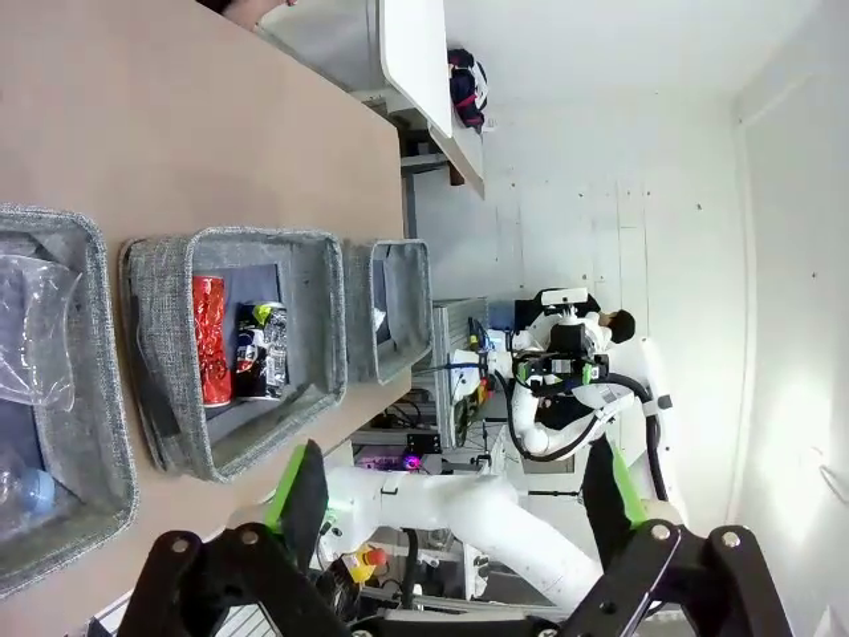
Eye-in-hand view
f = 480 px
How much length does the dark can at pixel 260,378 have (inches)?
4.2

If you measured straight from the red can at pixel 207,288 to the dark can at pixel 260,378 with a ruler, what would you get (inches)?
5.0

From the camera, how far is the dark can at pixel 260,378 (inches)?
19.9

